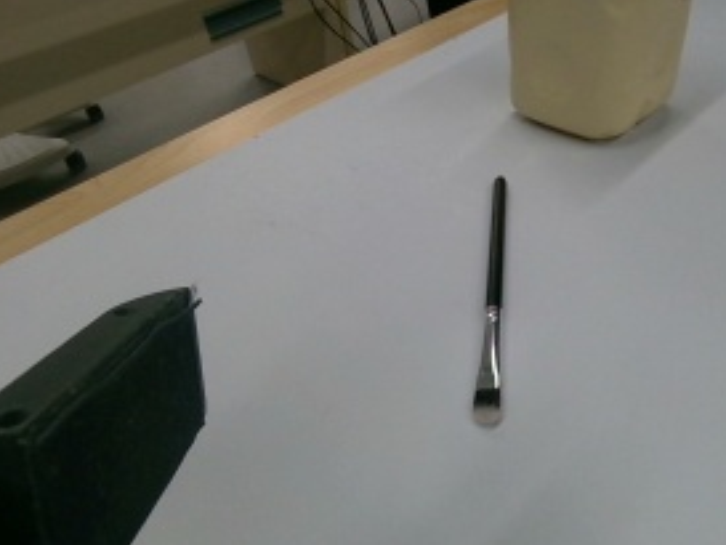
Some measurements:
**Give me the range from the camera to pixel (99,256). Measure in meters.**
0.33

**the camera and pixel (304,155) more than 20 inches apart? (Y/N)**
N.

